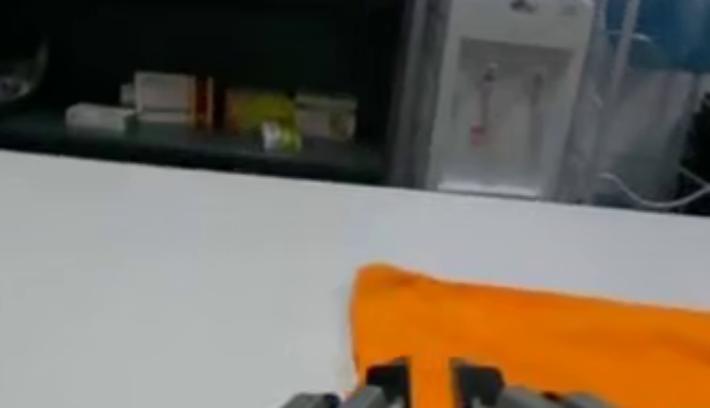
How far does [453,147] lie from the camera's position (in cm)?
151.2

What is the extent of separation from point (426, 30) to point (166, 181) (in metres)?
1.124

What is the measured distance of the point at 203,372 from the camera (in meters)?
0.356

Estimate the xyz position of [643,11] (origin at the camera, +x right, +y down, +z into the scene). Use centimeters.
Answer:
(62.4, -41.5, 146.7)

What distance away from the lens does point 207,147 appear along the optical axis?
5.267ft

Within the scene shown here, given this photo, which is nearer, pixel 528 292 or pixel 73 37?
pixel 528 292

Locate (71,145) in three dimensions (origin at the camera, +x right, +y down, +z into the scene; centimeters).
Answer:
(-62.2, -12.8, 158.8)

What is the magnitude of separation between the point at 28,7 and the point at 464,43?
1.046 meters

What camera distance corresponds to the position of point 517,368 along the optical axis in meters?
0.377

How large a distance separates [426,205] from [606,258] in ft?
0.491

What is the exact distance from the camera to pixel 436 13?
4.902 feet

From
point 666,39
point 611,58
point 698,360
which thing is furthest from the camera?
point 611,58

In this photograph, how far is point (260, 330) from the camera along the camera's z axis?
1.288 feet

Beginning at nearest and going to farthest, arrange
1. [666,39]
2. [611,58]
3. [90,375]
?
1. [90,375]
2. [666,39]
3. [611,58]

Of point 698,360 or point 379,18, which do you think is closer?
point 698,360

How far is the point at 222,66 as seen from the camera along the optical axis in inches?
69.78

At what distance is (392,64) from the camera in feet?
5.544

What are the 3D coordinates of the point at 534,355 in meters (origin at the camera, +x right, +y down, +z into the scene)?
(0.102, 0.086, 0.389)

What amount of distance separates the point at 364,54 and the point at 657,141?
857 millimetres

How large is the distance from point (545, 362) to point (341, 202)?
0.762 ft

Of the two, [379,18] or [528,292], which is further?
[379,18]

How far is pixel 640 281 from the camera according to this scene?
48.7 cm

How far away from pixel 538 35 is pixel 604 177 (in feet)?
2.095
